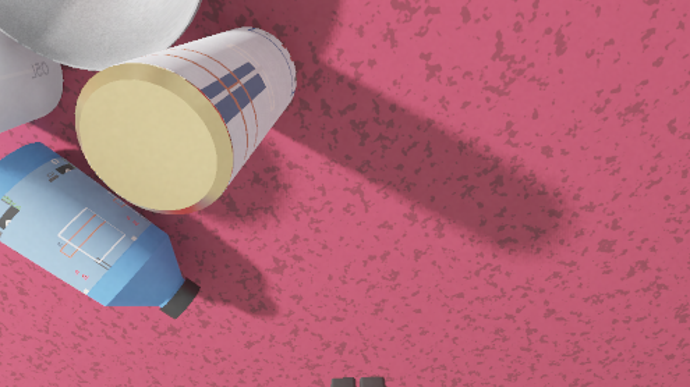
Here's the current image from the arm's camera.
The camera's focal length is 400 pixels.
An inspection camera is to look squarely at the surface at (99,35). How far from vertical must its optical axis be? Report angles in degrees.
46
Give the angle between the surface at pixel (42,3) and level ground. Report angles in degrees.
45
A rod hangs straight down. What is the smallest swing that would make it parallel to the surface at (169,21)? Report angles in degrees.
43
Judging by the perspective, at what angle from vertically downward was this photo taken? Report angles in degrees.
27
